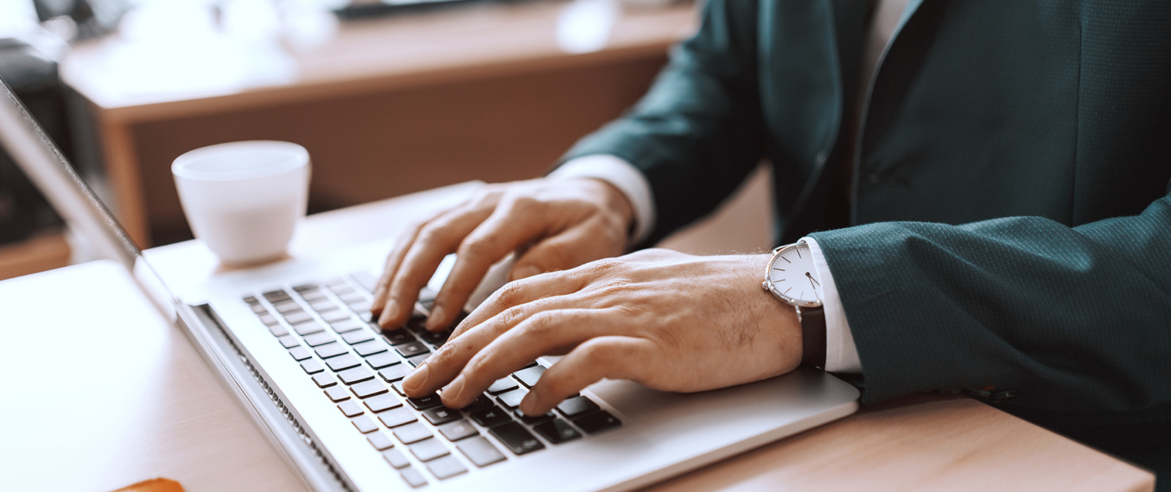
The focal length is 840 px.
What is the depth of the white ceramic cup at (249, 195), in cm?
70.2
